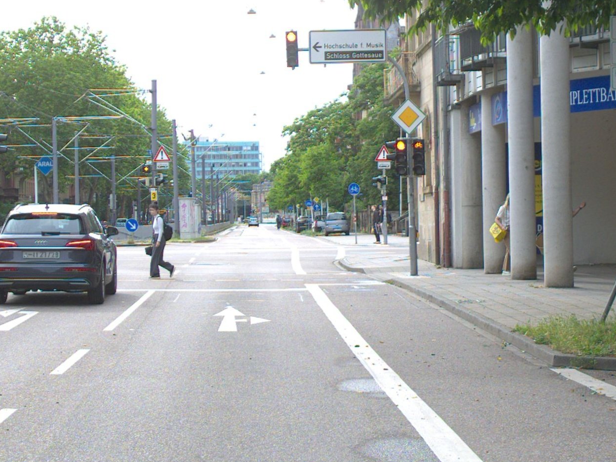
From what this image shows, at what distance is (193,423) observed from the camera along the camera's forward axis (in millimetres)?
12126

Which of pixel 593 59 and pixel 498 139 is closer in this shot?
pixel 593 59

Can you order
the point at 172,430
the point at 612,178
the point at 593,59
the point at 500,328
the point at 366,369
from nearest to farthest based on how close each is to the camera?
the point at 172,430 < the point at 366,369 < the point at 500,328 < the point at 593,59 < the point at 612,178

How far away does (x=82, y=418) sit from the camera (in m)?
12.4

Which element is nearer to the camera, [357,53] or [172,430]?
[172,430]

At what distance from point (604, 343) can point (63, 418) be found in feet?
23.0

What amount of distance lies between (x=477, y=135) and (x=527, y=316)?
1858 centimetres

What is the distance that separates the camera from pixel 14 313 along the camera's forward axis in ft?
79.7

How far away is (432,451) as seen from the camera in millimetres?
10709

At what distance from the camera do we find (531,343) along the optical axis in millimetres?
19240

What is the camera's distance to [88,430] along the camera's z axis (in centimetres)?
1172

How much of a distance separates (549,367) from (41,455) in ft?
24.8

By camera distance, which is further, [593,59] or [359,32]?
[359,32]

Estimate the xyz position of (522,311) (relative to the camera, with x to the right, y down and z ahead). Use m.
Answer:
(2.94, 1.10, 23.21)

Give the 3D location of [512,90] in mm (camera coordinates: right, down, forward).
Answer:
(4383, -2999, 36451)

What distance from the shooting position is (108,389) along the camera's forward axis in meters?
14.4

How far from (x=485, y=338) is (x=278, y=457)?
9990 millimetres

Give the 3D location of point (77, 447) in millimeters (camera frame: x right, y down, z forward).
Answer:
(-1476, 1378, 10764)

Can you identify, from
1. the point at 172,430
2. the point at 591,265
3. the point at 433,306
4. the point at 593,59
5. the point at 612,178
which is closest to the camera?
the point at 172,430

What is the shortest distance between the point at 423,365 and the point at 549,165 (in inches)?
648

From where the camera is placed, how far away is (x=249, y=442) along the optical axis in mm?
11127

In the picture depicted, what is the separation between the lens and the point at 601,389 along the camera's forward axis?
14761 mm

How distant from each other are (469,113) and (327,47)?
174 inches
